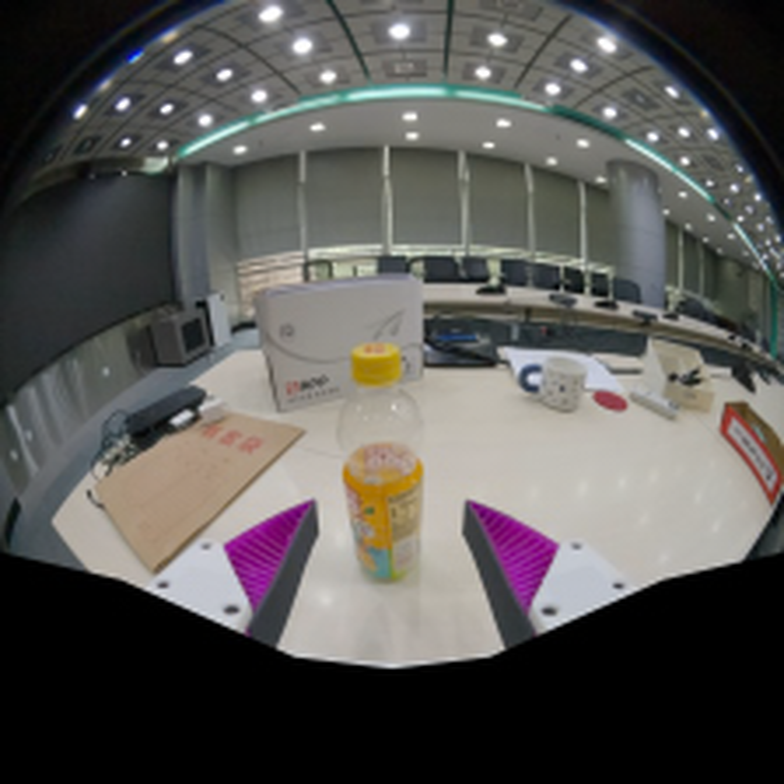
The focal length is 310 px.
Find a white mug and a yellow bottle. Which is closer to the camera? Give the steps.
White mug: pixel (561, 386), depth: about 50.3 cm
Yellow bottle: pixel (379, 428), depth: about 18.5 cm
Comparison: 18.5 < 50.3
Answer: yellow bottle
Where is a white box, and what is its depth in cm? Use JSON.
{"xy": [313, 330], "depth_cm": 51.8}
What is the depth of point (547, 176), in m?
4.247
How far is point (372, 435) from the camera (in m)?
0.185
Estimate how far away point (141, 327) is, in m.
2.848
